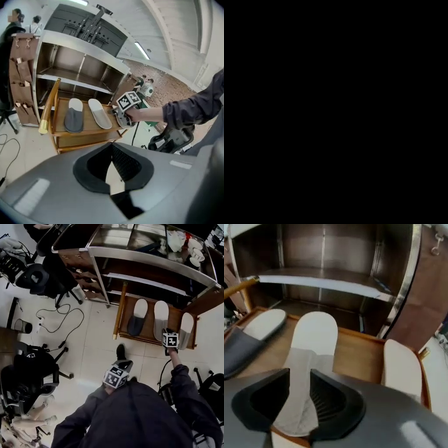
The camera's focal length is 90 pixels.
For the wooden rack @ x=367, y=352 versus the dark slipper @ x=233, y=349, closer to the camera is the dark slipper.
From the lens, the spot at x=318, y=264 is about 22.5 inches away.
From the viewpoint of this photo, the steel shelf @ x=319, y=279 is 11.9 inches away.
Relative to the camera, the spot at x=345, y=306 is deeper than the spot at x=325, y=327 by 20.8 inches.
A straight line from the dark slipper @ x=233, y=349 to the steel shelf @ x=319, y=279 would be 13.6 inches long.
